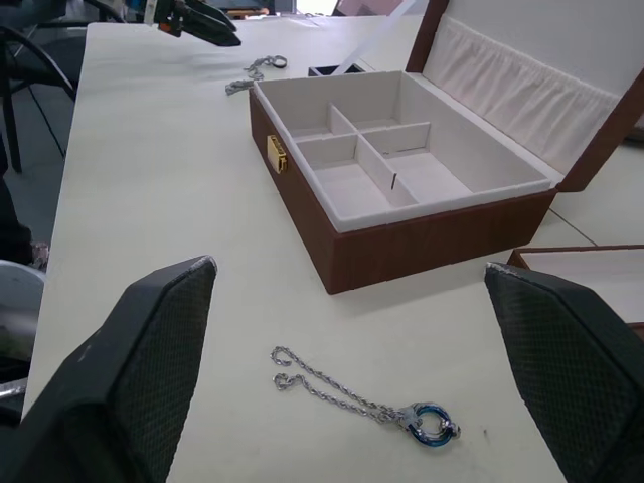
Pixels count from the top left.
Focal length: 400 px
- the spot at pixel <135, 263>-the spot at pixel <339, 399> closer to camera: spot at pixel <339, 399>
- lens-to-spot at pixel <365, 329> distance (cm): 24
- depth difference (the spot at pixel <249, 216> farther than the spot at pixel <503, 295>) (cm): 22
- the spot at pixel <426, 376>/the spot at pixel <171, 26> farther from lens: spot at pixel <171, 26>
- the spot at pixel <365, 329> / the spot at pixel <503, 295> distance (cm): 15
